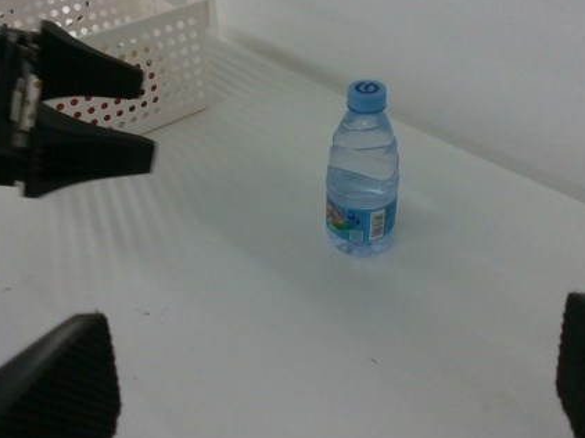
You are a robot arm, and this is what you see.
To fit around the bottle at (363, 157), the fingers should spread 6.0 centimetres.
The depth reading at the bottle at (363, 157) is 52.0 centimetres.
